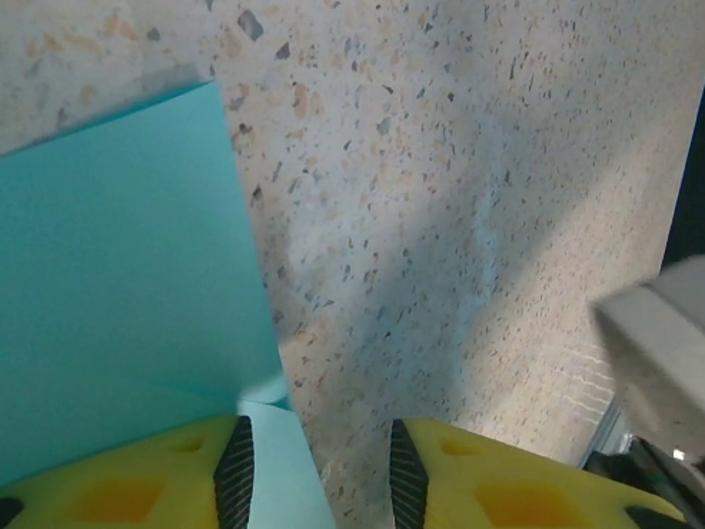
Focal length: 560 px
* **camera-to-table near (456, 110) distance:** 134 mm
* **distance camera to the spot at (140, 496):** 67 mm
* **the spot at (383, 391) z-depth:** 142 mm
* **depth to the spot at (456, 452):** 79 mm
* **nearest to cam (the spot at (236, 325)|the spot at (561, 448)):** the spot at (236, 325)
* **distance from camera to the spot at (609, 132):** 259 mm
